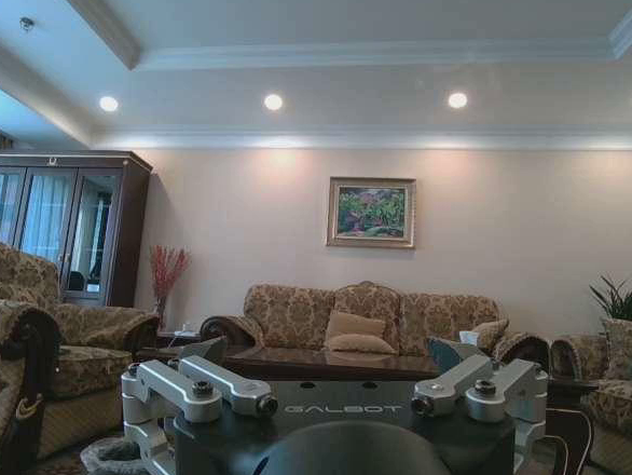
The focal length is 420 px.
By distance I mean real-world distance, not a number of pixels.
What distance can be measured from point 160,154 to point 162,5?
1729 millimetres

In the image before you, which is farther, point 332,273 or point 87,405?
point 332,273

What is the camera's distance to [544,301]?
3.57 metres

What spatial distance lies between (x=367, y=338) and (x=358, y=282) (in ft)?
3.11

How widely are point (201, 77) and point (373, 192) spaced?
5.825 feet

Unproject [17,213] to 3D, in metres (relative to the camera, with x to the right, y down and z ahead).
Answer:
(-2.752, -0.224, 3.810)

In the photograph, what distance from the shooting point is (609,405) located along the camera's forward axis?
1922mm

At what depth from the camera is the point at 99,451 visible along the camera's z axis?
44.31 inches

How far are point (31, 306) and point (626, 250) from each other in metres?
4.22

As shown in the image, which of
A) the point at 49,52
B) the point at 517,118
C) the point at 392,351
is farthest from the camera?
the point at 517,118

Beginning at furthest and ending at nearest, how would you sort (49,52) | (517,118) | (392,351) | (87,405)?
1. (517,118)
2. (49,52)
3. (392,351)
4. (87,405)

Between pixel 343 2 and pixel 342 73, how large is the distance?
603mm

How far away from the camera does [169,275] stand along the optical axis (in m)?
3.84

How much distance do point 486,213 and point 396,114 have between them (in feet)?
3.92

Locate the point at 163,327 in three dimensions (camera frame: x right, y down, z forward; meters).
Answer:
(-1.382, 0.817, 3.767)

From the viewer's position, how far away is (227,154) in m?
4.17

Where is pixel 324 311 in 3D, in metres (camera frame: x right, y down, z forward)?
(0.065, 0.607, 3.448)

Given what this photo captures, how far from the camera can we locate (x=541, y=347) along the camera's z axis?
2596mm

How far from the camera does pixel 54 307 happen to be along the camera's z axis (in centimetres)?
244.5

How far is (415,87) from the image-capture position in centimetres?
338.1

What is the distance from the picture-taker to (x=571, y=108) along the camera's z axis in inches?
139.76

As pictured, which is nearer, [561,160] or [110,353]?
[110,353]

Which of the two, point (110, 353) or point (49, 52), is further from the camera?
point (49, 52)
